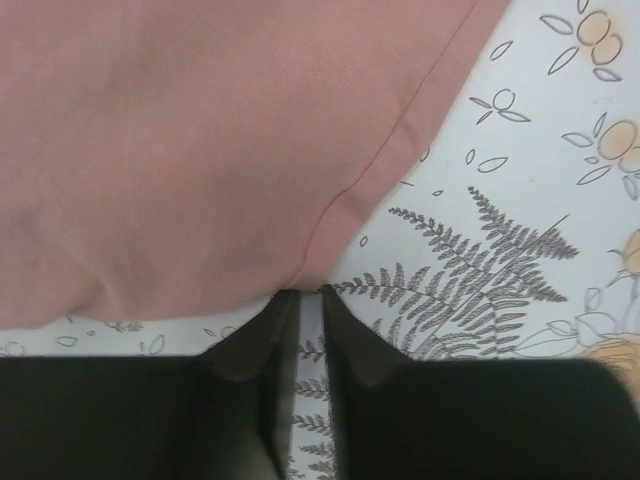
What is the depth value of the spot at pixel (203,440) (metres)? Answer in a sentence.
From where the picture was taken, the spot at pixel (203,440) is about 0.041 metres away.
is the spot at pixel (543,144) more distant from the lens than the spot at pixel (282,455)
Yes.
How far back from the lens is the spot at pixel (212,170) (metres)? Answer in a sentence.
Looking through the camera, the spot at pixel (212,170) is about 0.127 metres away.
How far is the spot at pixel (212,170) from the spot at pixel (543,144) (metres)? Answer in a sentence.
The spot at pixel (212,170) and the spot at pixel (543,144) sit about 0.110 metres from each other.
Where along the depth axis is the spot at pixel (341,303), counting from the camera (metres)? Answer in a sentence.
Seen from the camera, the spot at pixel (341,303) lies at a depth of 0.118 metres.
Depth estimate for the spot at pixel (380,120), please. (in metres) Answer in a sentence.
The depth at the spot at pixel (380,120) is 0.126 metres.
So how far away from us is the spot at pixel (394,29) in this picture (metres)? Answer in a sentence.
In camera coordinates, the spot at pixel (394,29) has a depth of 0.119 metres.
